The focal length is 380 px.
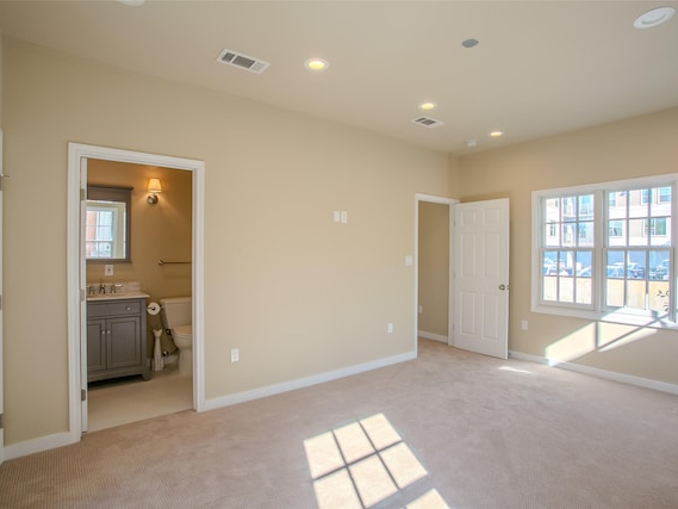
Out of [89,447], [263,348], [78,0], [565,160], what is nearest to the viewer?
[78,0]

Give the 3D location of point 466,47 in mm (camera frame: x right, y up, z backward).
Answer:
(887, 1440, -2597)

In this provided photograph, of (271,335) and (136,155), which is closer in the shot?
(136,155)

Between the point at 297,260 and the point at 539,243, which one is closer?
the point at 297,260

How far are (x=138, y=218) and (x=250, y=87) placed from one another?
2.28 m

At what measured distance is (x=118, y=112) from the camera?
115 inches

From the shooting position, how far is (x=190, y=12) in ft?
7.48

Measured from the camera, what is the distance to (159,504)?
6.77ft

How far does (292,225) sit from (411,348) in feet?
7.71

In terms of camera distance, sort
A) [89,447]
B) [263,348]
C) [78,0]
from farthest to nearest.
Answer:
[263,348]
[89,447]
[78,0]

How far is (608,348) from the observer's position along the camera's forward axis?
13.5 ft

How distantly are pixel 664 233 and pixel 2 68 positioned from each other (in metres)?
5.79

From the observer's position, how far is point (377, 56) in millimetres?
2745

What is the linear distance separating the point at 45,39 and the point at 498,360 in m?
5.39

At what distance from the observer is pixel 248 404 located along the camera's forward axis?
3425 mm

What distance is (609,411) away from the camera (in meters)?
3.23

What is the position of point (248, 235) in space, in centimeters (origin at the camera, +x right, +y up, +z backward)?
(-84, 18, -353)

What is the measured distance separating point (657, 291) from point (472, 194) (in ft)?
7.91

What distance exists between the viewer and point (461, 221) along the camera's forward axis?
5397 mm

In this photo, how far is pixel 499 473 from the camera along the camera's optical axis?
7.63ft

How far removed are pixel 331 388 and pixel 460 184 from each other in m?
3.49

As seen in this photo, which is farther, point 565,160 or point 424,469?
point 565,160

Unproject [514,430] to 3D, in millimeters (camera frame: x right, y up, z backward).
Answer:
(1356, -1363, -2884)
